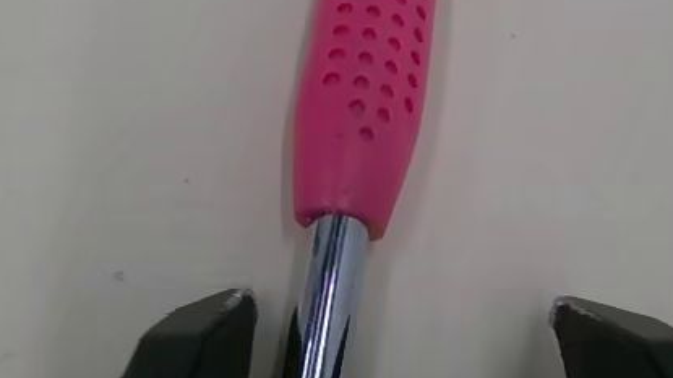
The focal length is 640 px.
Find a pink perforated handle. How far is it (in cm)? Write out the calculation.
Position in the image: (362, 91)
Endpoints: (313, 37), (429, 59)
Span in the image = √((429 - 313)² + (59 - 37)²) = 118 px
Real span ≈ 2.1 cm
Depth = focal length × real span / span in the image = 640 × 2.1 / 118 = 11.4 cm
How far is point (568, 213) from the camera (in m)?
0.115
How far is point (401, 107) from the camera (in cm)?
10.5
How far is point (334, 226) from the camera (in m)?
0.102
